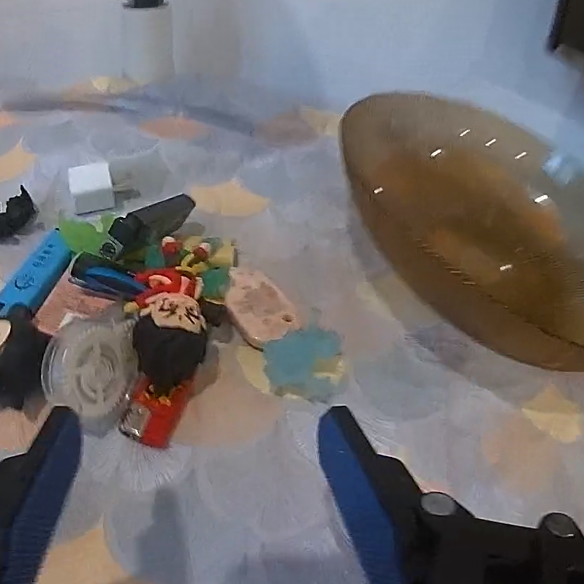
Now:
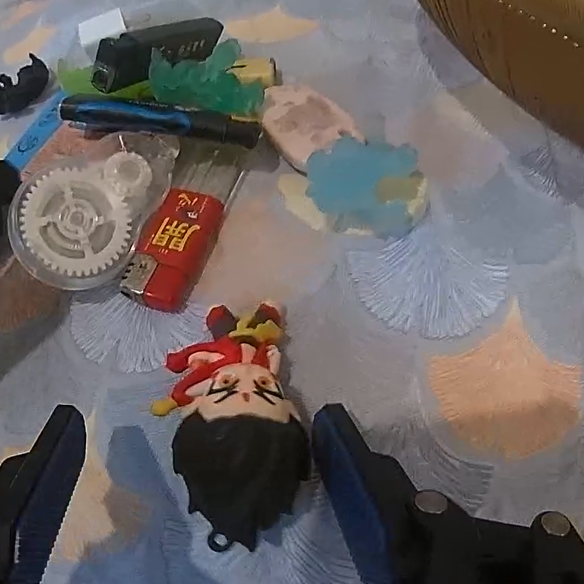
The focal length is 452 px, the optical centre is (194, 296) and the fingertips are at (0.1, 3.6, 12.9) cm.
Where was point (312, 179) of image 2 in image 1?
[267, 360]
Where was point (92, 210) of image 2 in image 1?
[109, 367]
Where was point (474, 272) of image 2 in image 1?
[372, 426]
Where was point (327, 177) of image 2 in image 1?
[277, 359]
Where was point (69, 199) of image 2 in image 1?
[96, 357]
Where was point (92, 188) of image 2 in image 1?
[111, 350]
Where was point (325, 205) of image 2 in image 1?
[273, 379]
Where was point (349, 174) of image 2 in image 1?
[293, 356]
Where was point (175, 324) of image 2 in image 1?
[163, 458]
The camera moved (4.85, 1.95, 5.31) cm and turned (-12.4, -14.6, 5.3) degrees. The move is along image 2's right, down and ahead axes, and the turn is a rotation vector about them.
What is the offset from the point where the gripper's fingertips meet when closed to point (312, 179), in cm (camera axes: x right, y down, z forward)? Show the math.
In image 1: (267, 360)
Lens distortion: small
With the camera's turn undone = (267, 360) rotated by (12.4, 14.6, -5.3) degrees = (394, 249)
Shift in x = 394 - 312 = 82 px
Pixels from centre = 394 - 194 = 200 px
Depth = (focal length * move right - pixels from centre * move ahead) / shift = (452 * 4.85 - 200 * 5.31) / 82 = (2192.2 - 1062) / 82 = 1130.2 / 82 = 13.8 cm
Right of the camera: about 3.8 cm
Down from the camera: about -3.7 cm
Offset = (right, down, depth) - fingertips = (3.8, -3.7, 13.8) - (0.1, 3.6, 12.9) = (3.7, -7.3, 0.9) cm
If I closed now, would that point be between the fingertips? no
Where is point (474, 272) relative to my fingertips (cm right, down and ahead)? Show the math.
In image 1: (372, 426)
Lens distortion: too large to triangulate
Depth by eye: about 13.2 cm
Right of the camera: about 9.5 cm
Down from the camera: about -0.8 cm
Offset = (right, down, depth) - fingertips = (9.5, -0.8, 13.2) - (0.1, 3.6, 12.9) = (9.4, -4.4, 0.3) cm
If I closed now, would that point be between the fingertips? no
